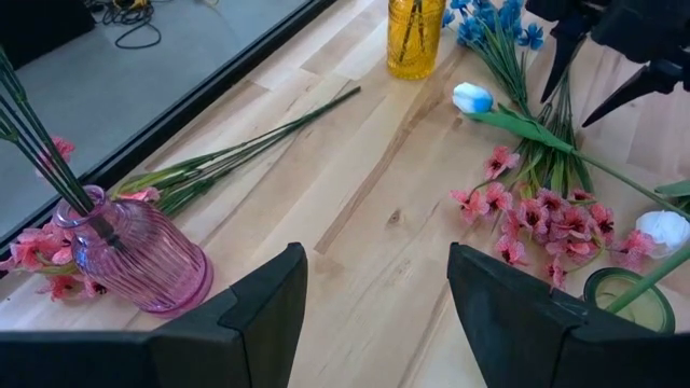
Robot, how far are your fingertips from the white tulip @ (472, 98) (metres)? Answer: Approximately 0.324 metres.
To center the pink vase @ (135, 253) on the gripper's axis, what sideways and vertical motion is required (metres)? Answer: The sideways and vertical offset from the gripper's axis to the pink vase @ (135, 253) is 0.145 metres left and 0.053 metres down.
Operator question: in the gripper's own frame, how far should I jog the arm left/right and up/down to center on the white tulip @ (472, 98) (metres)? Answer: The alignment correction needed for the white tulip @ (472, 98) in the gripper's own frame is 0.125 metres right and 0.027 metres up.
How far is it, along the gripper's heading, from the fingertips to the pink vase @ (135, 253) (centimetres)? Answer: I'd say 9.7 centimetres.
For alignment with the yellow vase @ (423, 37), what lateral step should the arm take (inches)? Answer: 3.0 inches right to line up with the yellow vase @ (423, 37).
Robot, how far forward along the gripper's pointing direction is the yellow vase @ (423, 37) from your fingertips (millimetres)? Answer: 347 millimetres ahead.
